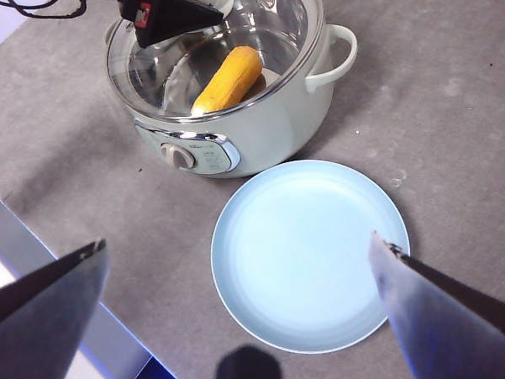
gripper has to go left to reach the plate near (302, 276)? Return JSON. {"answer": false}
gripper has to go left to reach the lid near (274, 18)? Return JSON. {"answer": false}
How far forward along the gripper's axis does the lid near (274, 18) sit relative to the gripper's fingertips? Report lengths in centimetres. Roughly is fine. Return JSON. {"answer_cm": 40}
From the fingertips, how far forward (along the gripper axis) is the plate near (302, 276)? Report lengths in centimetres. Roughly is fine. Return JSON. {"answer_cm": 21}
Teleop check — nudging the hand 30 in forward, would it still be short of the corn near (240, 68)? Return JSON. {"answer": false}
